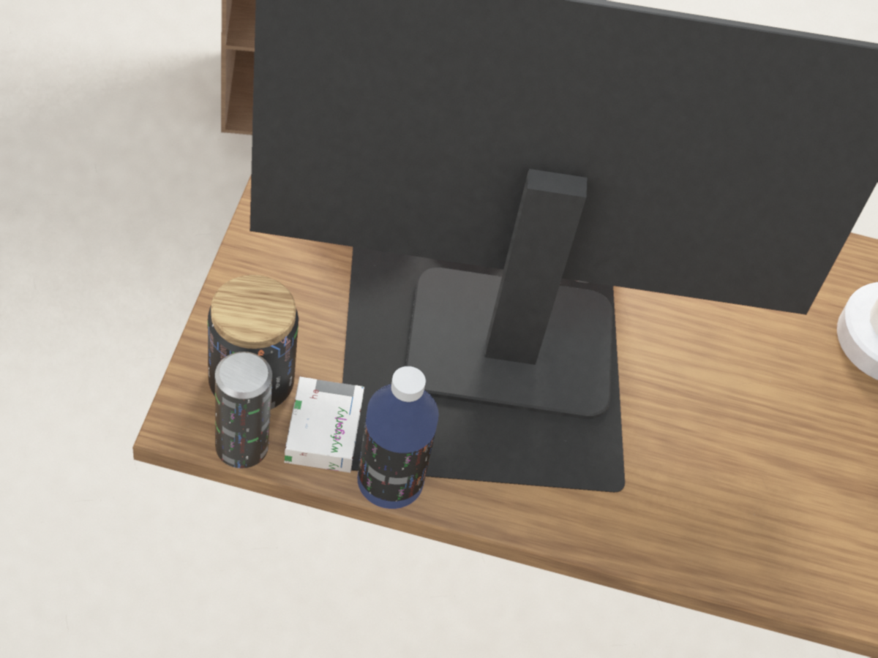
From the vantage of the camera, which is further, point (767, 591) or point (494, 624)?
point (494, 624)

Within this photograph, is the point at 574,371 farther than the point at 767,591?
Yes

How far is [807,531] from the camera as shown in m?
1.490

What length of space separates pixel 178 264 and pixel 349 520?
58.0 cm

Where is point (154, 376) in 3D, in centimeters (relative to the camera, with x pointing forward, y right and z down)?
(240.4, -47.0, 7.9)

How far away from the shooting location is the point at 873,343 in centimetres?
160.3

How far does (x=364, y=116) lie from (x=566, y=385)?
1.293 feet

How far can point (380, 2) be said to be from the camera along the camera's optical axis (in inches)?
47.91

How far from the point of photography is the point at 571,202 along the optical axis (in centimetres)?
135.1

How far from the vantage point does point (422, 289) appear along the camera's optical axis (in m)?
1.602

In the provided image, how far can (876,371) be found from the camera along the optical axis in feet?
5.266

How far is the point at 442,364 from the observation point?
1.544m

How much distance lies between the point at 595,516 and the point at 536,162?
37.0cm

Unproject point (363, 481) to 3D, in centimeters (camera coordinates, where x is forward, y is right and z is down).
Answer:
(143.3, -7.4, 15.0)

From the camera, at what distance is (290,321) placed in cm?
141.0

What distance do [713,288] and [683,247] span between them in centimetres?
7.0

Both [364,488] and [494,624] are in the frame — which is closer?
[364,488]

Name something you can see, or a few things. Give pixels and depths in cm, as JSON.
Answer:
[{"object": "jar", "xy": [255, 329], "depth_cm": 140.0}, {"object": "box", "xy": [324, 425], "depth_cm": 146.1}]
